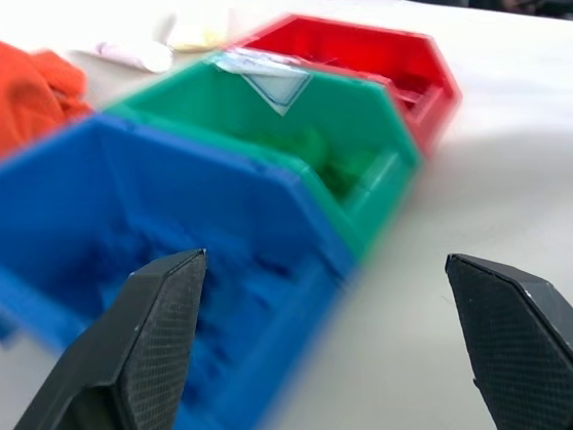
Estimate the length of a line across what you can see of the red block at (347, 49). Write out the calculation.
Physical size ~ 18.8 cm
Edge pixels: (288, 16), (452, 110)
Size in pixels = sqrt((452 - 288)**2 + (110 - 16)**2) = 189 px
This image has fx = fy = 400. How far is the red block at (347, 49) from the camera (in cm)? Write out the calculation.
Depth = focal length * physical size / size in pixels = 400 * 18.8 / 189 = 39.8 cm
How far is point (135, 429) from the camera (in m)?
0.061
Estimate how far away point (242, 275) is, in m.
0.227
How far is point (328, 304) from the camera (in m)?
0.203
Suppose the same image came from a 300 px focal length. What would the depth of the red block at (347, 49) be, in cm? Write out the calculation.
Depth = focal length * physical size / size in pixels = 300 * 18.8 / 189 = 29.8 cm
